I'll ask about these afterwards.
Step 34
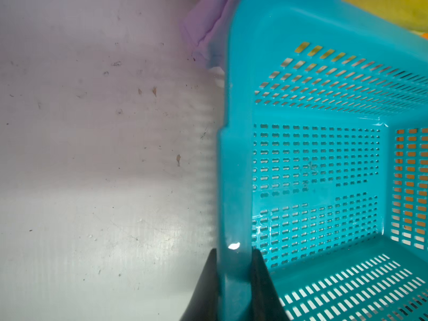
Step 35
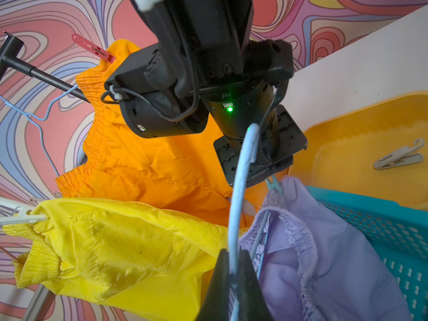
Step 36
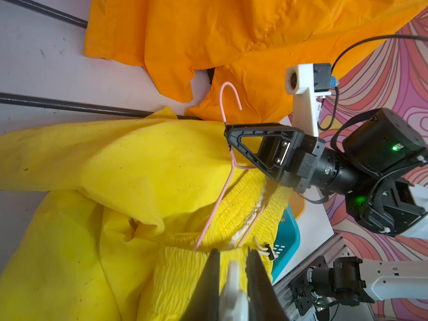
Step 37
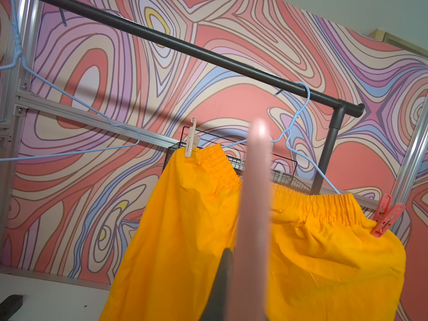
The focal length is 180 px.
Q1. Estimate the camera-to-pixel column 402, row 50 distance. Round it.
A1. 54 cm

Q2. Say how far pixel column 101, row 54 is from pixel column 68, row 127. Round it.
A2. 22 cm

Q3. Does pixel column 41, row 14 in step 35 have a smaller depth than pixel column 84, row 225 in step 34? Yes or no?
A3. No

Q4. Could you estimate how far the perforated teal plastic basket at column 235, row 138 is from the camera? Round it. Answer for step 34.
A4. 7 cm

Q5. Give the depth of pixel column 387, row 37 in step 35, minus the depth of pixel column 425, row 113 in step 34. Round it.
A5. 15 cm

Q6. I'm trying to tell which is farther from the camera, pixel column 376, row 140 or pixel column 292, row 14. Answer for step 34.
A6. Pixel column 376, row 140

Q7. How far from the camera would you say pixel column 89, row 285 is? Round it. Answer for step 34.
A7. 17 cm

